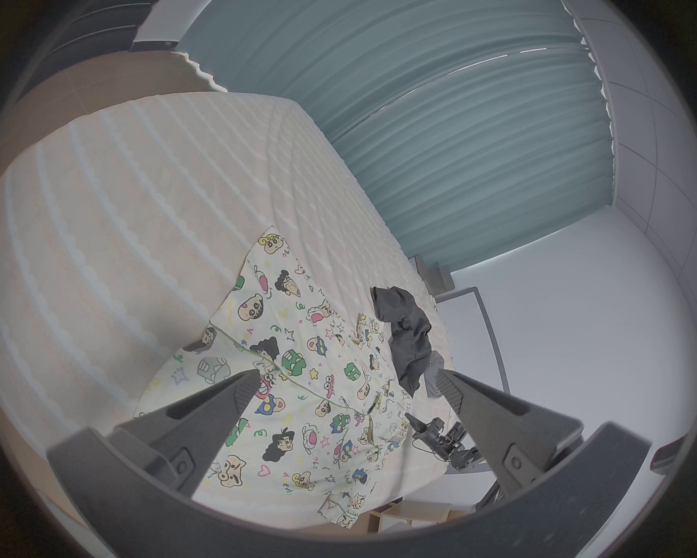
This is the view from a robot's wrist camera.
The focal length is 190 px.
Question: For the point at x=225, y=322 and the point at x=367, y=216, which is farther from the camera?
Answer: point at x=367, y=216

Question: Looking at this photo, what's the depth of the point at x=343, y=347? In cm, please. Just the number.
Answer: 45.0

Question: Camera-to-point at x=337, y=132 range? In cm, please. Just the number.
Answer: 109.9

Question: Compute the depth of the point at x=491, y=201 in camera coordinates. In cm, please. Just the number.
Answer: 127.5

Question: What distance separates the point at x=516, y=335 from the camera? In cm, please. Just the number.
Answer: 111.4

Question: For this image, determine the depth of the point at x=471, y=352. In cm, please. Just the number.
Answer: 125.5

